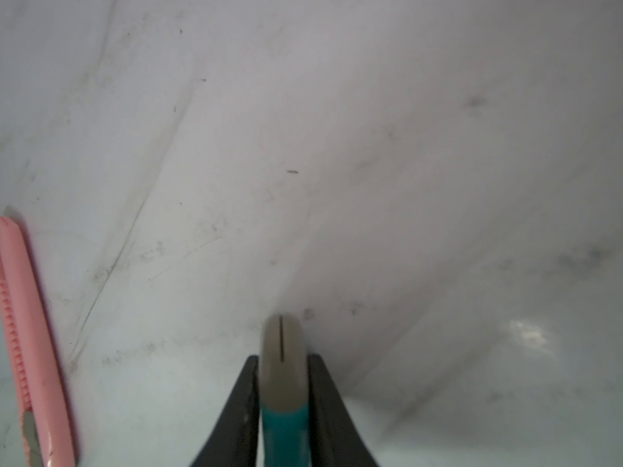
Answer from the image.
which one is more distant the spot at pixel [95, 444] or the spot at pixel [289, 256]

The spot at pixel [95, 444] lies farther out.

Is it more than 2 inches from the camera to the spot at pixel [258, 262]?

yep

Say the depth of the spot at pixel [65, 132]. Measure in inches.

About 4.3 inches.

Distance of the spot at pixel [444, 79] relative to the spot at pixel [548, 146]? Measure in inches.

Around 1.2 inches.

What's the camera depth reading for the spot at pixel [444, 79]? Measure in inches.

The depth is 3.0 inches.

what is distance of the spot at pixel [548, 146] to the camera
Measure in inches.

Its depth is about 2.9 inches.

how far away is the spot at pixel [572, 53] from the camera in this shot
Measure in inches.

Looks like 2.7 inches.

